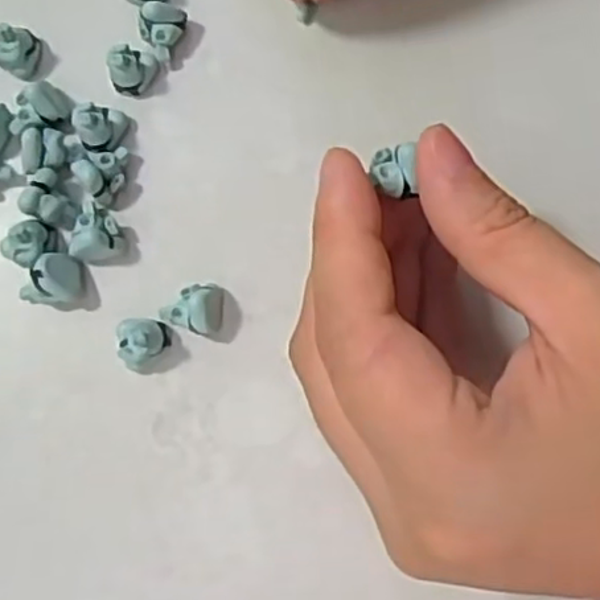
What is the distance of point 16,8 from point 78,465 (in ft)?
0.388

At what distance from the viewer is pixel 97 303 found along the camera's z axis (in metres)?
0.200

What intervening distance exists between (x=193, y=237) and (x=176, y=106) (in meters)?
0.035

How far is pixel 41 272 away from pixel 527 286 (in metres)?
0.111

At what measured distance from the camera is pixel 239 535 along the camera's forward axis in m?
0.192

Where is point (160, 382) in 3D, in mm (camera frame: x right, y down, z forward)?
(-33, 19, 197)

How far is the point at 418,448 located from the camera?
132 mm

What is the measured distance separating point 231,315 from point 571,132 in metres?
0.098

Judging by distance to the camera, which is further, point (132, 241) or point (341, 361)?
point (132, 241)

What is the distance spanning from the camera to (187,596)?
0.626 ft

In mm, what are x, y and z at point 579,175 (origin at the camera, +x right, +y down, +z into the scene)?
(71, -32, 195)

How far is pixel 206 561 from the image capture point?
191 millimetres

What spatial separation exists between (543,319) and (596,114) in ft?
0.262

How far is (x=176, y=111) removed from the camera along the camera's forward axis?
8.05 inches

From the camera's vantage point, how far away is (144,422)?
19.6cm

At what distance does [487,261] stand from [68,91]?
12.1 cm

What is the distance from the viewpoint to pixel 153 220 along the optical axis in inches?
7.94

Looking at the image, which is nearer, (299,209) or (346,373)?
(346,373)

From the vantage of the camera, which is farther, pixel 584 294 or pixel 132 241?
pixel 132 241

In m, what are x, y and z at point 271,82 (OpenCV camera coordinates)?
(-0.008, -0.057, 0.204)

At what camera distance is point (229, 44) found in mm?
205
